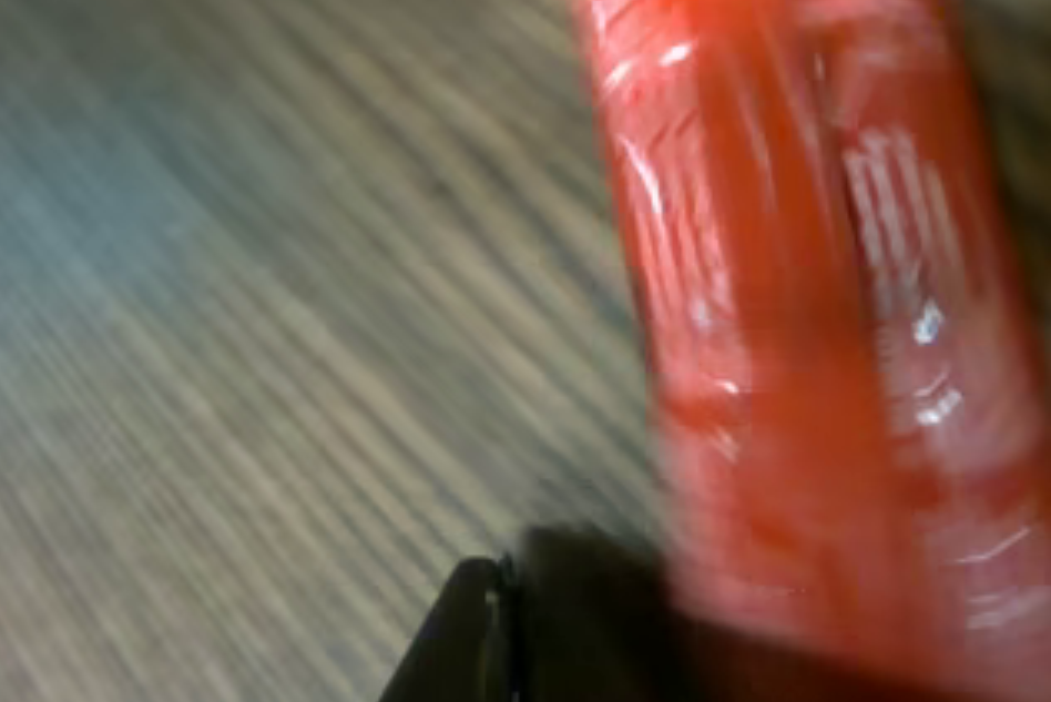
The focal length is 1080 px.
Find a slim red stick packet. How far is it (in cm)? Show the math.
Pixel: (883, 540)
Endpoints: (634, 271), (991, 180)
Apparent size = sqrt((991 - 634)**2 + (271 - 180)**2) = 368 px
True size ~ 2.8 cm
Depth = focal length * true size / apparent size = 1080 * 2.8 / 368 = 8.2 cm
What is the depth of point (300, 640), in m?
0.117
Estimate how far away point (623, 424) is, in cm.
9.8
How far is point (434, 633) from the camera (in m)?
0.078
